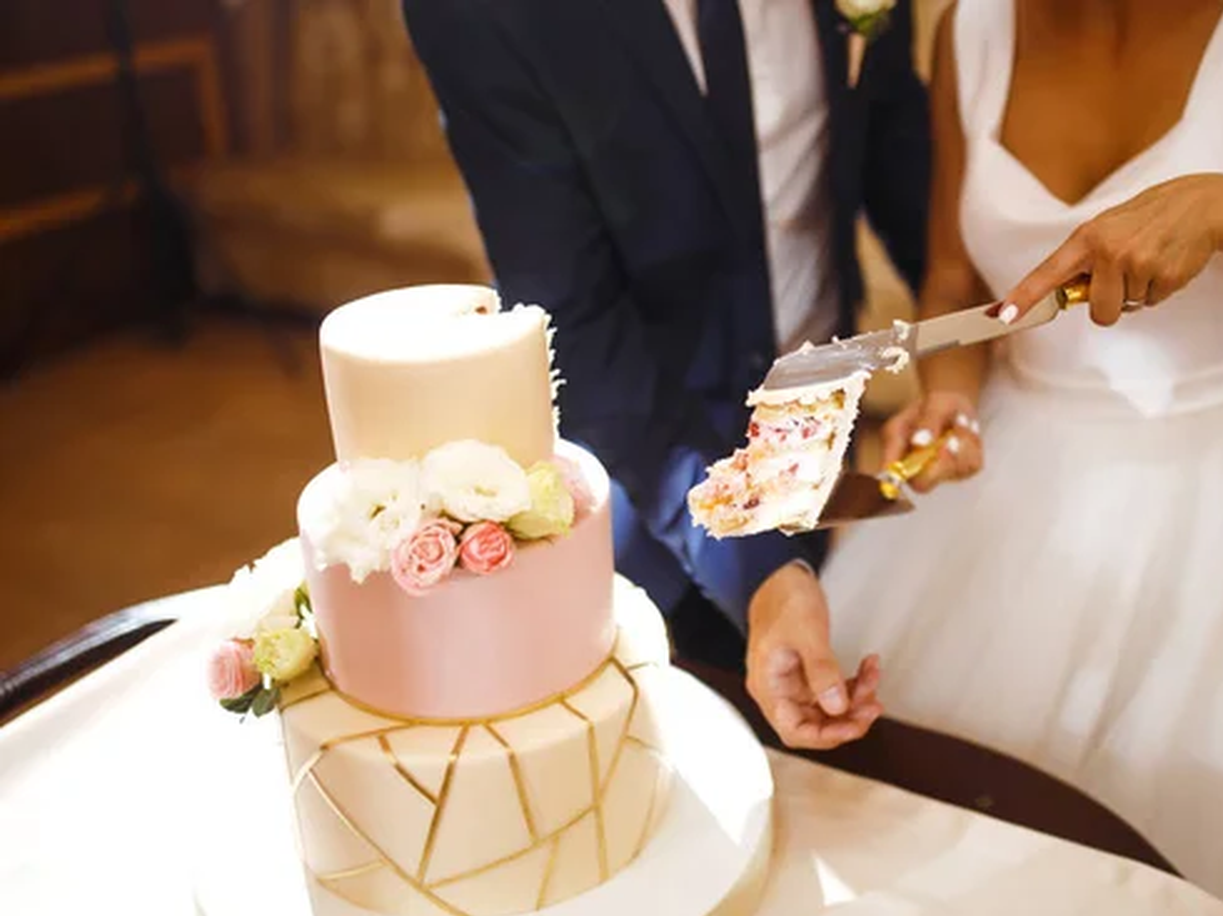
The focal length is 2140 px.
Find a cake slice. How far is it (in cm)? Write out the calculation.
Position in the image: (782, 462)
Edge pixels: (712, 535), (867, 375)
Size in the image = √((867 - 712)² + (535 - 375)²) = 223 px
Physical size ≈ 14.9 cm
Depth = focal length × physical size / size in the image = 2140 × 14.9 / 223 = 143.0 cm
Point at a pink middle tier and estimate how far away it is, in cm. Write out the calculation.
Position in the image: (475, 625)
Edge pixels: (325, 670), (612, 582)
Size in the image = √((612 - 325)² + (670 - 582)²) = 300 px
Physical size ≈ 18.9 cm
Depth = focal length × physical size / size in the image = 2140 × 18.9 / 300 = 134.8 cm
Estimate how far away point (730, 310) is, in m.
2.019
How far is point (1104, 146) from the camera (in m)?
1.766
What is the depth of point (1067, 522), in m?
1.789
